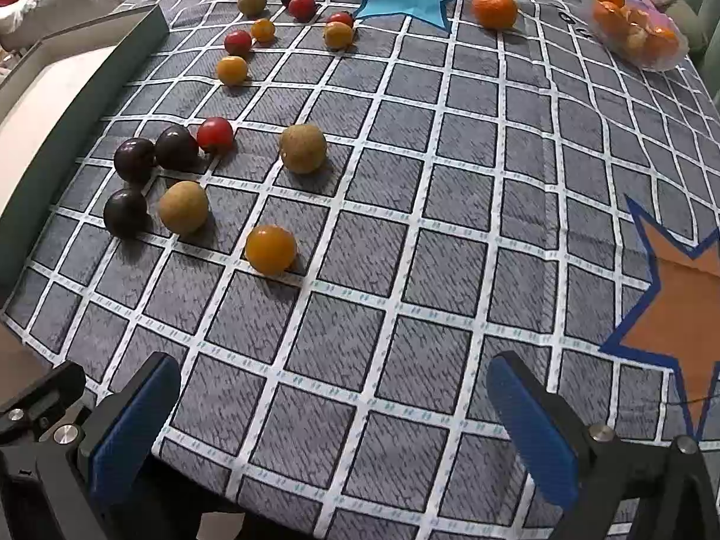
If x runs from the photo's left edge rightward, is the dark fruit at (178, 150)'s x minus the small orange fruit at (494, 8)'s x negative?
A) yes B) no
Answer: A
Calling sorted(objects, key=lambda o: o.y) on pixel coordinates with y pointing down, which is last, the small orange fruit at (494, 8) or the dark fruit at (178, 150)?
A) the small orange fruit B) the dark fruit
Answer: B
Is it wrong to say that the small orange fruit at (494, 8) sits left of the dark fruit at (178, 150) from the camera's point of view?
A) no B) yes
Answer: B
